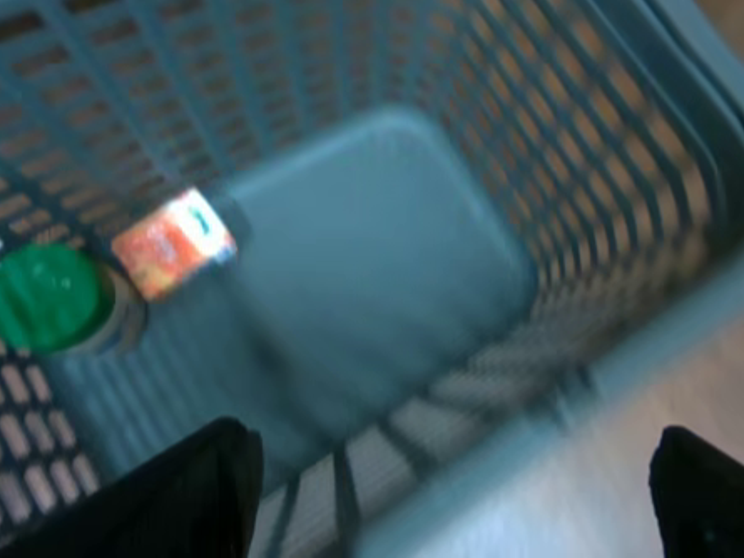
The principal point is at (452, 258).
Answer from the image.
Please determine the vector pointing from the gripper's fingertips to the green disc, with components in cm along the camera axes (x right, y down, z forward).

(-24.8, -1.3, 23.1)

